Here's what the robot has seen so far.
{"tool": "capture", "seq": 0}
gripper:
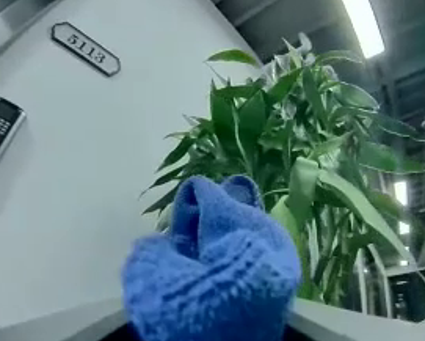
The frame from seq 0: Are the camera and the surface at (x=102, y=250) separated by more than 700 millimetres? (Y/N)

N

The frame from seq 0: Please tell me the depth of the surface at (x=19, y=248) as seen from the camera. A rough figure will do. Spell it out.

three hundred ninety-one millimetres

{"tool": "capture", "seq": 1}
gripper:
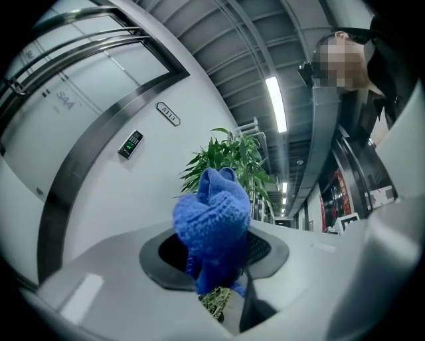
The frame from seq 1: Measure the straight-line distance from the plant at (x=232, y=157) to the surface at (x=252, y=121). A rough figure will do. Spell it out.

two thousand fifty-seven millimetres

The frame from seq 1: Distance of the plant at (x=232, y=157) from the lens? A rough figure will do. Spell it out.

six hundred thirty-eight millimetres

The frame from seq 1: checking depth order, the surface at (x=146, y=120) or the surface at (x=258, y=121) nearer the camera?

the surface at (x=146, y=120)

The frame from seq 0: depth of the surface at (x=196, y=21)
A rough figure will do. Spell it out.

one thousand four hundred thirty-four millimetres

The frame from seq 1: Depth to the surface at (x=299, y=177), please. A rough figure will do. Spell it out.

three thousand two hundred seventy-four millimetres

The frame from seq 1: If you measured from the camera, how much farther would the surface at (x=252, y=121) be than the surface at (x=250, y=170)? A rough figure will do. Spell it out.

one thousand six hundred nineteen millimetres

